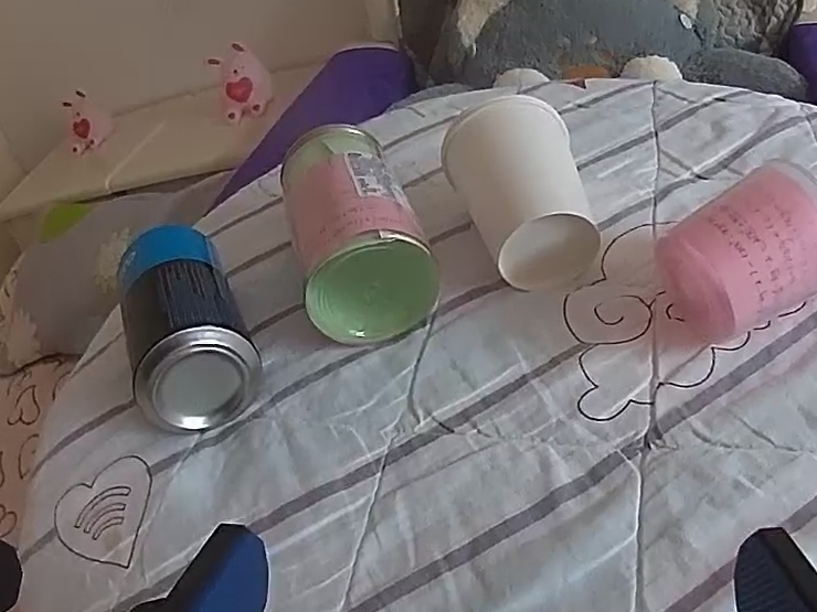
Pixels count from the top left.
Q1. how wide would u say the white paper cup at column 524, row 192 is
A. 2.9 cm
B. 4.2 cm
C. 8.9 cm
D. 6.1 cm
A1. D

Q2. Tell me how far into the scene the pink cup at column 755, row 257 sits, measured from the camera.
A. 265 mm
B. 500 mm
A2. A

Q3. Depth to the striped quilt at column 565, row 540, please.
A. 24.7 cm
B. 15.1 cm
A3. A

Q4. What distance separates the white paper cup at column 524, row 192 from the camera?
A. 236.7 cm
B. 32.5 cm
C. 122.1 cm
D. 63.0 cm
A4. B

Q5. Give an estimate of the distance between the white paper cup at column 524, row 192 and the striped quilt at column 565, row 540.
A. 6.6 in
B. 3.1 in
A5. A

